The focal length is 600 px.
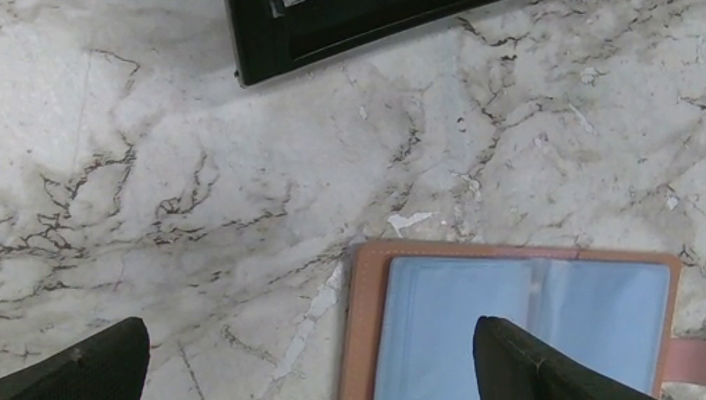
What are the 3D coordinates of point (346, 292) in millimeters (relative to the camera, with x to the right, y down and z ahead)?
(-3, 36, 230)

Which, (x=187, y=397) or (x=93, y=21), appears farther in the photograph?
(x=187, y=397)

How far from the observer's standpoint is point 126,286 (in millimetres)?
204

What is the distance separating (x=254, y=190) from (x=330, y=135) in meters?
0.034

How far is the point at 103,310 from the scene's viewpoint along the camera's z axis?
0.664ft

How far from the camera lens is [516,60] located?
0.242 metres

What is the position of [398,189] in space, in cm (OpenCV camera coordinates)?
(1.7, -0.4, 23.2)

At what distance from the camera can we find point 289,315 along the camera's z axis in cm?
22.4

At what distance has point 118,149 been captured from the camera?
0.654 ft

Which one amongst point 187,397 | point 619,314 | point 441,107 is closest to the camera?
point 187,397

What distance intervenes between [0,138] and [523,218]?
19.4 cm

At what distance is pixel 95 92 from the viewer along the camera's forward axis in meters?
0.196

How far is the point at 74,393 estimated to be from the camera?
10.2cm

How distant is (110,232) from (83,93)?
0.150ft

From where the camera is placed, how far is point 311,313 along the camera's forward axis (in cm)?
22.6

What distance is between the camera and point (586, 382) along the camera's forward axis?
0.098 metres

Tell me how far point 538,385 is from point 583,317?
170 millimetres

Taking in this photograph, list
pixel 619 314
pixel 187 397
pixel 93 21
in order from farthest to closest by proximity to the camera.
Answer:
1. pixel 619 314
2. pixel 187 397
3. pixel 93 21

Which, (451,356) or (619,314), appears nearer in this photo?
(451,356)

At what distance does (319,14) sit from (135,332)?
0.099 m

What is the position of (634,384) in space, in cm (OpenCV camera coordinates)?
(12.8, 8.4, 26.9)

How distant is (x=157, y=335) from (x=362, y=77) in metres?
0.119
